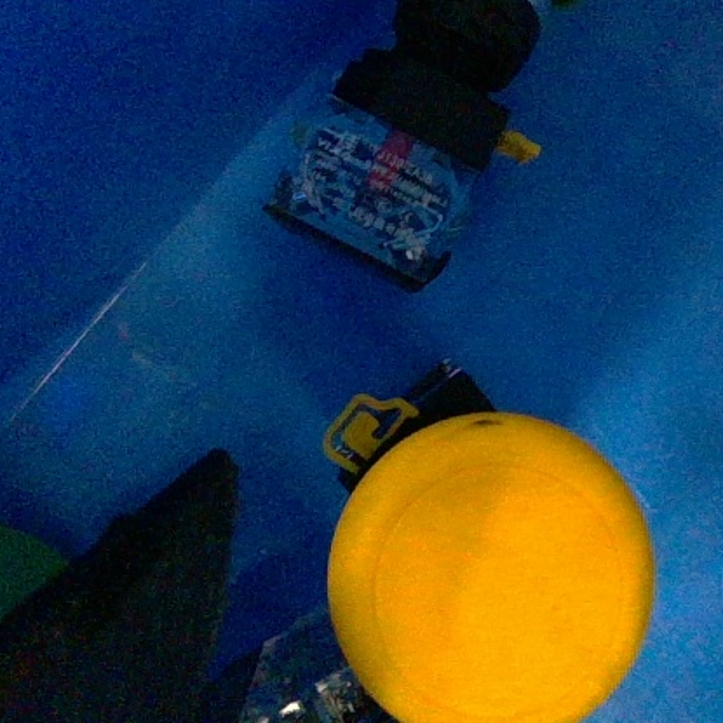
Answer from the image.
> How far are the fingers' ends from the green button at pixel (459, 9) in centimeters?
8.3 centimetres
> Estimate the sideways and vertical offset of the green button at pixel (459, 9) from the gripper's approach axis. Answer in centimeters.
0.5 centimetres to the left and 5.5 centimetres up
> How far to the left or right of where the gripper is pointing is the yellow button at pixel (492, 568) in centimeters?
0.3 centimetres to the left
